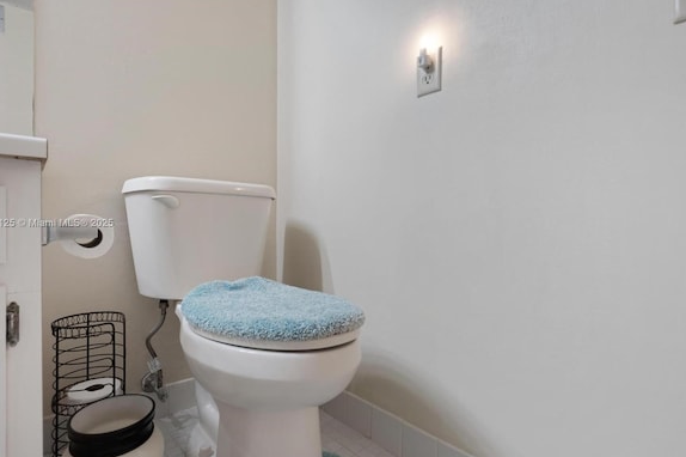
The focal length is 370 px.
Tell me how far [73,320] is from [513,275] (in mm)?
1211

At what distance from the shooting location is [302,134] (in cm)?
141

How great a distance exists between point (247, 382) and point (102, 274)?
76cm

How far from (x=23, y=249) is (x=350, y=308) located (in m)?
0.54

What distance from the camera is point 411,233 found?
1018 millimetres

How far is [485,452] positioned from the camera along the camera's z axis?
861 millimetres

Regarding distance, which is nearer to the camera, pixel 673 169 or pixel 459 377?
pixel 673 169

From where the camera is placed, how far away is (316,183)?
135 cm

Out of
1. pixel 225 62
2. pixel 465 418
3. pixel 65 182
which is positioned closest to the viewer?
pixel 465 418

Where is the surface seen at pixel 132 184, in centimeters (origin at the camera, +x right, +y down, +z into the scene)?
(-60, -13, 106)

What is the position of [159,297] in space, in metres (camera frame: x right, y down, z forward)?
(-0.54, 0.20, 1.09)

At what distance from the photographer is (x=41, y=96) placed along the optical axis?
1.05 metres

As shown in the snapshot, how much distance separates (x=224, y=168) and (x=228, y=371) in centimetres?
87

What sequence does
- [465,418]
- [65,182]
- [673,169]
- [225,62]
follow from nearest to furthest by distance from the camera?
[673,169]
[465,418]
[65,182]
[225,62]

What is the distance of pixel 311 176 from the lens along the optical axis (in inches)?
54.0

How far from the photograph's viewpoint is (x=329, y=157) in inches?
51.1

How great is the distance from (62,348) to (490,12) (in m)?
1.43

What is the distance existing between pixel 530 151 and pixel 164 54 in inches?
46.5

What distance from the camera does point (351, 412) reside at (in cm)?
120

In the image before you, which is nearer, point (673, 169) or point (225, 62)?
point (673, 169)

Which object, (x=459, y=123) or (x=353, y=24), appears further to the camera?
(x=353, y=24)

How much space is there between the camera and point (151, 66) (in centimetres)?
123

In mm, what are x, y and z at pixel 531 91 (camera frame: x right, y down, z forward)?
(396, -288, 780)
